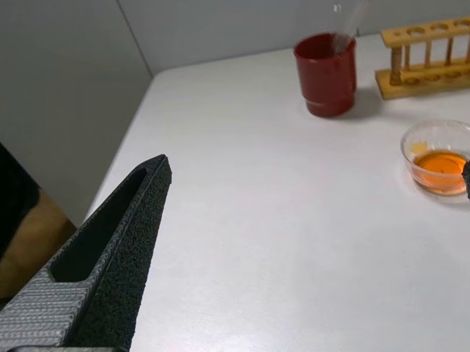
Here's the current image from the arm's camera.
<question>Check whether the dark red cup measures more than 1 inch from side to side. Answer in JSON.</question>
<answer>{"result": true}</answer>
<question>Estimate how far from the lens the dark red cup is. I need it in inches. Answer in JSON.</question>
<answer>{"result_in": 18.5}</answer>
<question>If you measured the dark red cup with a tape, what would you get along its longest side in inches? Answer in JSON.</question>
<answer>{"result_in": 4.5}</answer>
